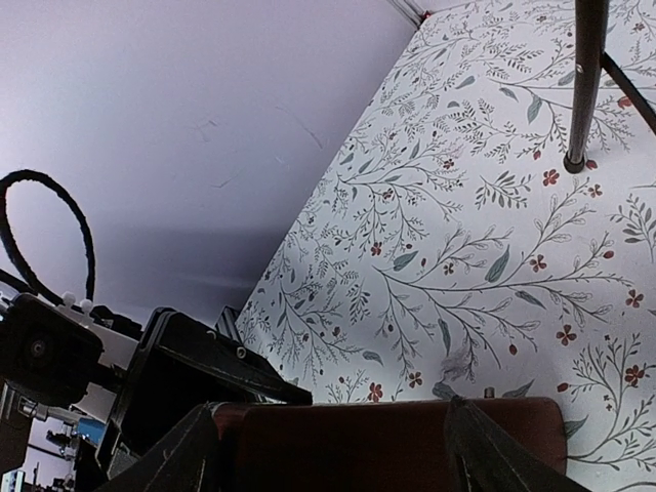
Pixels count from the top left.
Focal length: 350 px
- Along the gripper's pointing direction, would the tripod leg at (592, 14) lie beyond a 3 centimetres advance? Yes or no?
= yes
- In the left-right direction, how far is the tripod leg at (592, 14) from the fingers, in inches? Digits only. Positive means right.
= 3.9
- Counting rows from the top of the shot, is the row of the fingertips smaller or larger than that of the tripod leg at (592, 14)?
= larger
